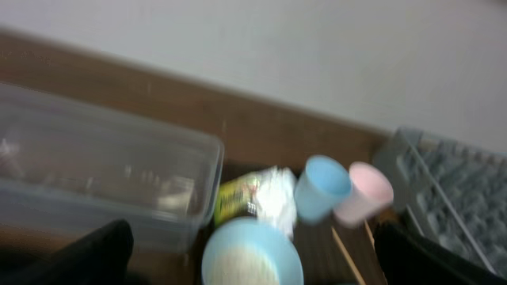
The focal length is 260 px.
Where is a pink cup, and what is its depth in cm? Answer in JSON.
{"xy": [370, 199], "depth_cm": 37.6}
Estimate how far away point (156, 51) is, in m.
0.580
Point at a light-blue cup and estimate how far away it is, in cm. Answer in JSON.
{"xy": [325, 183], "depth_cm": 41.3}
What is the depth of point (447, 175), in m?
0.607
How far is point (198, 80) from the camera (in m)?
0.626
